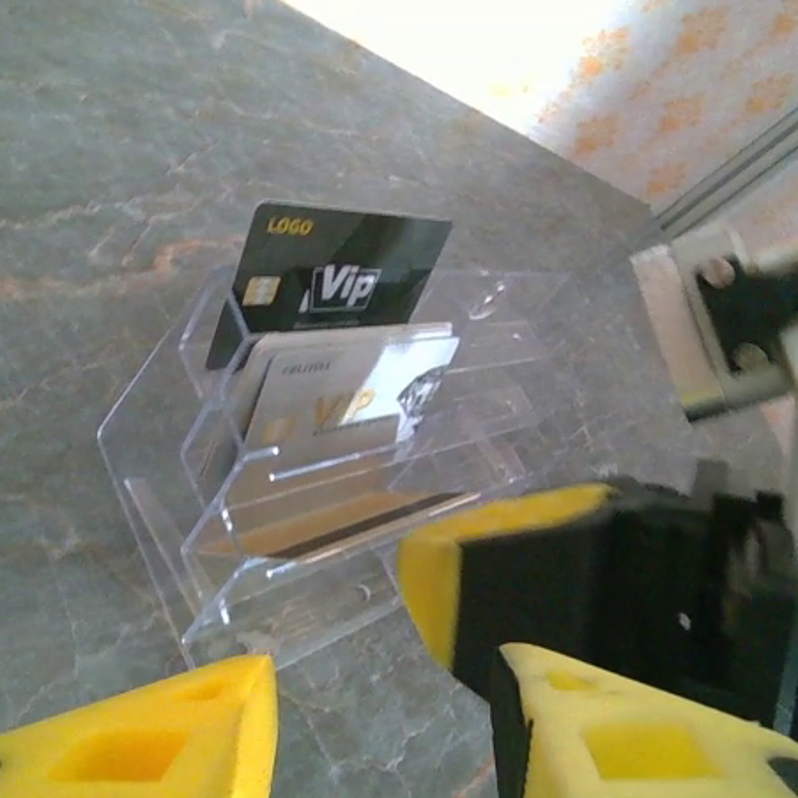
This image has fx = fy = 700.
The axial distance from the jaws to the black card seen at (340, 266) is 14.6 cm.
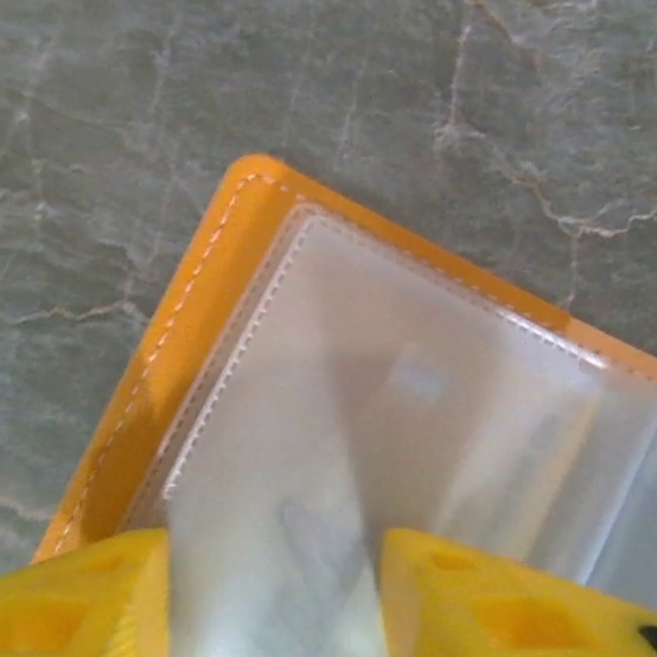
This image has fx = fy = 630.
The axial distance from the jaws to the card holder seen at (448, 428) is 1.2 cm.
